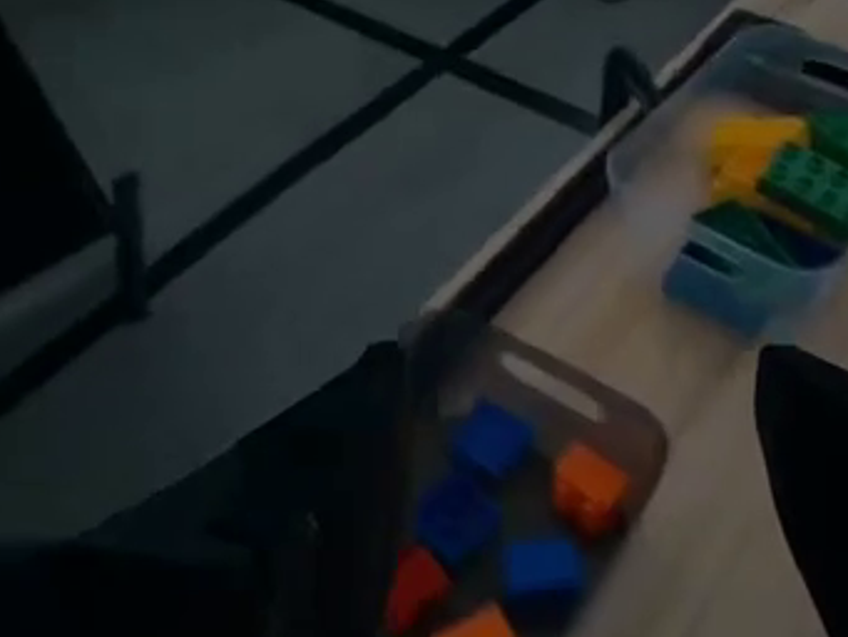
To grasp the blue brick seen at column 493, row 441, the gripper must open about four centimetres.
